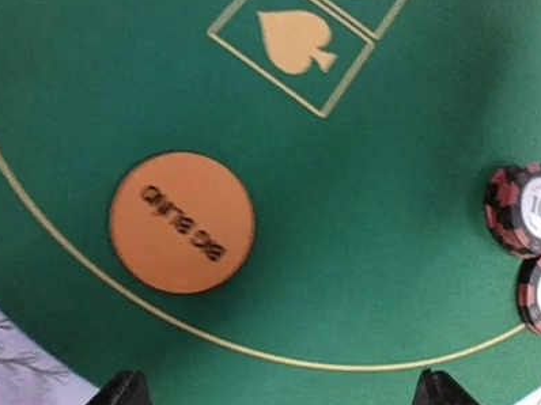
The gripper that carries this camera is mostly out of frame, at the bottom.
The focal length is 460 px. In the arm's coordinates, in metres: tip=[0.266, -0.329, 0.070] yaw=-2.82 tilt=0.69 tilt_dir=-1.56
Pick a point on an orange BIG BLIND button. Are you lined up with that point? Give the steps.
Orange BIG BLIND button: pixel (181, 209)
Spot straight below the gripper: (239, 345)
Offset right in the image ≈ -0.021 m
Offset up in the image ≈ 0.048 m
Image right, in the arm's axes = (cos(yaw), sin(yaw)) = (cos(-2.82), sin(-2.82)) = (-0.949, -0.316)
Image up, in the arm's axes = (-sin(yaw), cos(yaw)) = (0.316, -0.949)
Move = offset right * image right + offset up * image up = -0.021 * (-0.949, -0.316) + 0.048 * (0.316, -0.949) = (0.035, -0.039) m
Goal = tip + move = (0.266, -0.329) + (0.035, -0.039) = (0.301, -0.368) m
Distance to move = sqrt(0.035^2 + (-0.039)^2) = 0.052 m
Lined up (within 0.02 m)? 0.052 >= 0.02, so no
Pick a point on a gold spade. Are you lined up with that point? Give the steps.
Gold spade: pixel (295, 36)
Spot straight below the gripper: (239, 345)
Offset right in the image ≈ 0.021 m
Offset up in the image ≈ 0.120 m
Image right, in the arm's axes = (cos(yaw), sin(yaw)) = (cos(-2.82), sin(-2.82)) = (-0.949, -0.316)
Image up, in the arm's axes = (-sin(yaw), cos(yaw)) = (0.316, -0.949)
Move = offset right * image right + offset up * image up = 0.021 * (-0.949, -0.316) + 0.120 * (0.316, -0.949) = (0.018, -0.121) m
Goal = tip + move = (0.266, -0.329) + (0.018, -0.121) = (0.284, -0.450) m
Distance to move = sqrt(0.018^2 + (-0.121)^2) = 0.122 m
Lined up (within 0.02 m)? 0.122 >= 0.02, so no
